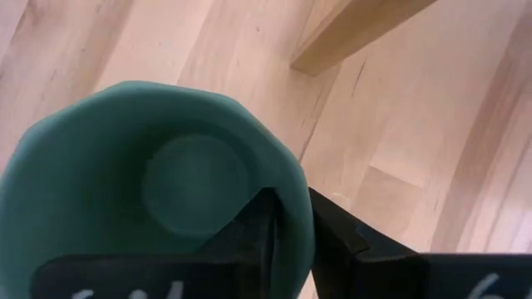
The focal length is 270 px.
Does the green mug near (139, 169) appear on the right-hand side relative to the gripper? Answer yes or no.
no
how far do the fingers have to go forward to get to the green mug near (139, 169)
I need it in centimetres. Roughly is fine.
4 centimetres
